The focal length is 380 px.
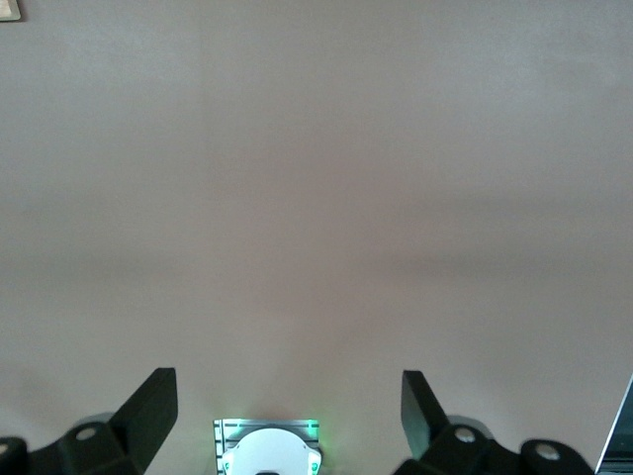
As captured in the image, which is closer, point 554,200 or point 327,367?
point 554,200

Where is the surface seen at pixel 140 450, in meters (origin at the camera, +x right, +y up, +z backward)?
(-0.056, -0.067, -0.119)

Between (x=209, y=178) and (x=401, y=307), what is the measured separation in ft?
1.204

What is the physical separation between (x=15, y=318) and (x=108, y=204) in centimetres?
26.7

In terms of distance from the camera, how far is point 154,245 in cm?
59.0

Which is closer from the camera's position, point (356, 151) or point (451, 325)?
point (356, 151)

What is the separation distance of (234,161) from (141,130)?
13.5 centimetres

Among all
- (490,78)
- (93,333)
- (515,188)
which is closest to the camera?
(490,78)

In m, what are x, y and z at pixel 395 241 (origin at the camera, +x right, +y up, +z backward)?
(0.119, -0.005, -0.598)

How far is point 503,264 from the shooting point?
616 mm

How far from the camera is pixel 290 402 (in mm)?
696

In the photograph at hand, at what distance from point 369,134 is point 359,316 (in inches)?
11.59

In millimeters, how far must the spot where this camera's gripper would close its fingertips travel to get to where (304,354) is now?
518

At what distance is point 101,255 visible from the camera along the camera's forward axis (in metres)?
0.593

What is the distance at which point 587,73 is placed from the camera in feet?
1.719

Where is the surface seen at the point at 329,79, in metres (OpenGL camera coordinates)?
(0.015, 0.216, -0.518)

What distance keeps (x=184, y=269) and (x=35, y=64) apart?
1.114 feet

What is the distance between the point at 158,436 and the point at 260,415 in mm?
627

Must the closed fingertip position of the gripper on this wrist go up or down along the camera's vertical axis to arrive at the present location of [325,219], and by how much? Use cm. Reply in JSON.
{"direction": "up", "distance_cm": 9.0}

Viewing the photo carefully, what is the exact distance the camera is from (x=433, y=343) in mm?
662

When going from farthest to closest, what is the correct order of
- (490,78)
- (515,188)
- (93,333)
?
(93,333) > (515,188) > (490,78)

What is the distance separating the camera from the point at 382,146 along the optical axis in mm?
549

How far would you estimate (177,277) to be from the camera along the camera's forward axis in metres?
0.609

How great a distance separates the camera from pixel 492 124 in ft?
1.781

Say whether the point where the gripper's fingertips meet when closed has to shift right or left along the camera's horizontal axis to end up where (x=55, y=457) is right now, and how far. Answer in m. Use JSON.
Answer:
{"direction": "left", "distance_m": 0.058}

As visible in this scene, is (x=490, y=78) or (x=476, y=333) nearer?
(x=490, y=78)

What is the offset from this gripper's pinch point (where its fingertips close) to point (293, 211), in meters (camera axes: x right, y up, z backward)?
(-0.028, 0.101, -0.413)
